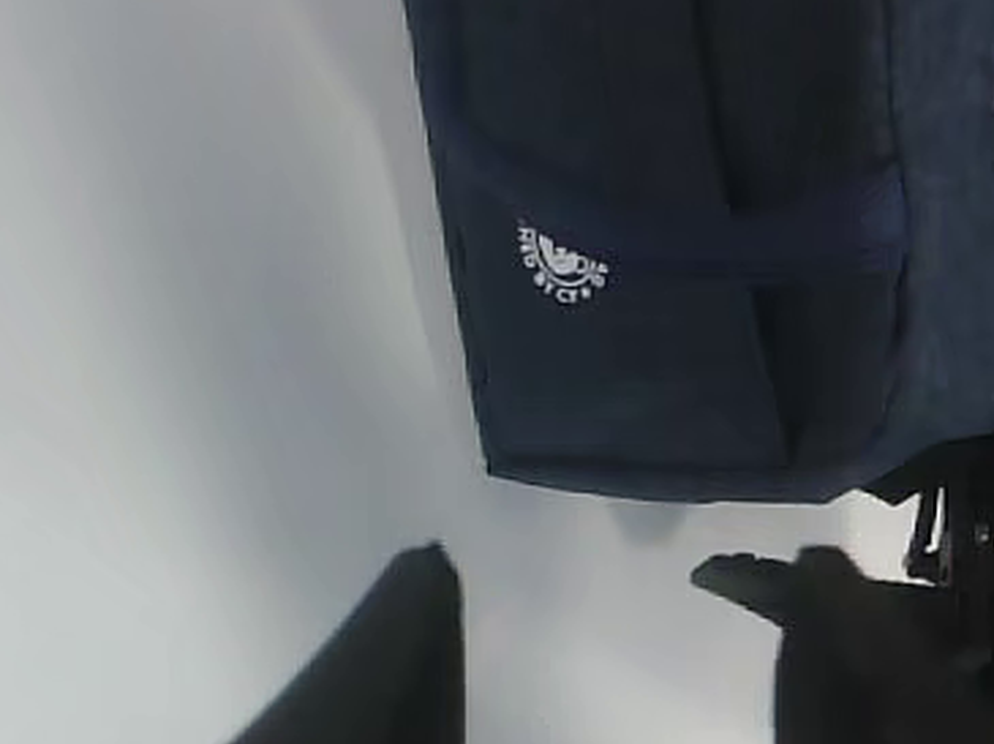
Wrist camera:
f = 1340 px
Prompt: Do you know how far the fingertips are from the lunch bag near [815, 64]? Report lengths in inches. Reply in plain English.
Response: From the fingertips, the distance to the lunch bag near [815, 64] comes to 7.7 in.

